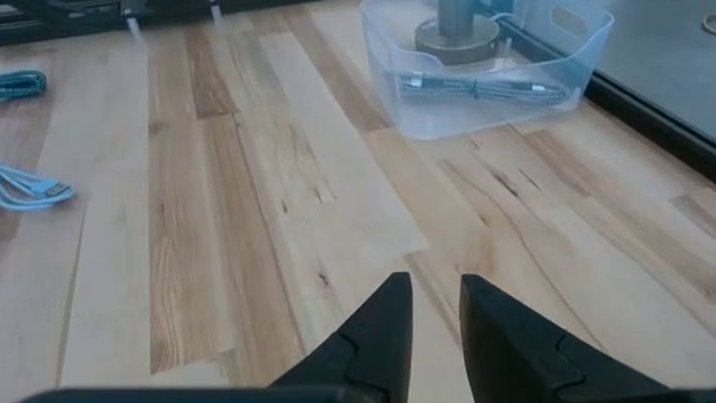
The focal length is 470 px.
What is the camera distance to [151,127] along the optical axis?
434 mm

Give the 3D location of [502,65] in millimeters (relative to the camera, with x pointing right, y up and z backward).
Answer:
(154, 144, -491)

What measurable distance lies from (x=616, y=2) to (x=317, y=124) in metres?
3.03

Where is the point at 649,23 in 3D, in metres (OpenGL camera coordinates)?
(1.602, 0.977, -2.467)

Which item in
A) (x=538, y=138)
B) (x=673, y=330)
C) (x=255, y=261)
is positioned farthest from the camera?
(x=538, y=138)

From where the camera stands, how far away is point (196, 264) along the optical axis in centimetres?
30.3

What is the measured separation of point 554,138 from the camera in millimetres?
380

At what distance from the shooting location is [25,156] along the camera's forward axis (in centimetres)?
41.1

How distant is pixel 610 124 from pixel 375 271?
25.6 centimetres

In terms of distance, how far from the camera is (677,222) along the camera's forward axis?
29.8 centimetres

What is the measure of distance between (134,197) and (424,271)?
22.5 centimetres

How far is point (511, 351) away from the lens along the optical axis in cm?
7.0

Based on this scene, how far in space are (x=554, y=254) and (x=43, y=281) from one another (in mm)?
319

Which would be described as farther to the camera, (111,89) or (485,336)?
(111,89)

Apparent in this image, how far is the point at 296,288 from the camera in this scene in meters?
0.28

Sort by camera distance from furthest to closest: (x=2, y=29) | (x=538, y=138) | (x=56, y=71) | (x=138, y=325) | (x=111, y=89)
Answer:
(x=2, y=29)
(x=56, y=71)
(x=111, y=89)
(x=538, y=138)
(x=138, y=325)

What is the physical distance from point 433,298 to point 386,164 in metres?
0.13

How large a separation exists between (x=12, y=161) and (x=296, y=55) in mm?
285

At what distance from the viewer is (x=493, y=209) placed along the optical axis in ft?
1.05

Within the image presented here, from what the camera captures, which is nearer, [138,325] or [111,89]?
[138,325]

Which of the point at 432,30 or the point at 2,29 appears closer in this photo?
the point at 432,30

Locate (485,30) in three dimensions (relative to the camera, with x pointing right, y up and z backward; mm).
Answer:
(137, 182, -494)

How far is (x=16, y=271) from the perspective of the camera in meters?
0.31
